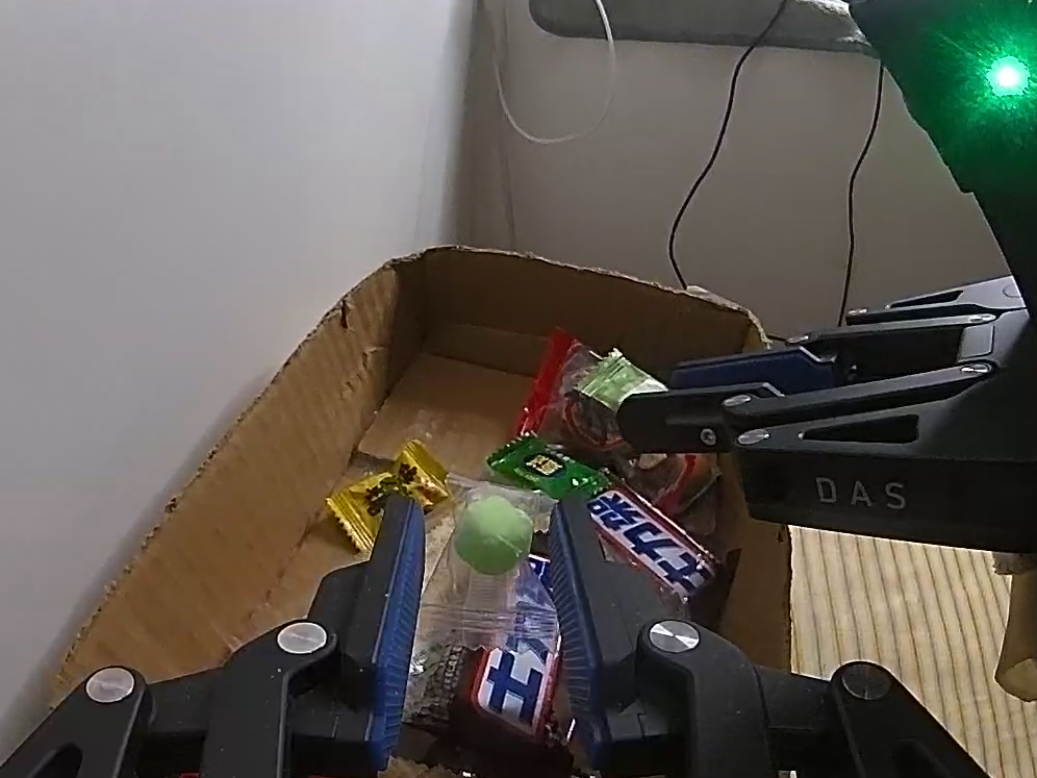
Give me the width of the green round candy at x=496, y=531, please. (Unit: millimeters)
15
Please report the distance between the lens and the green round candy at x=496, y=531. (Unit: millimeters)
123
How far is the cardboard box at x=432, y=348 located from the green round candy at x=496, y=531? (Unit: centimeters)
20.5
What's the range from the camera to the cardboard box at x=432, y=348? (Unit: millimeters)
322
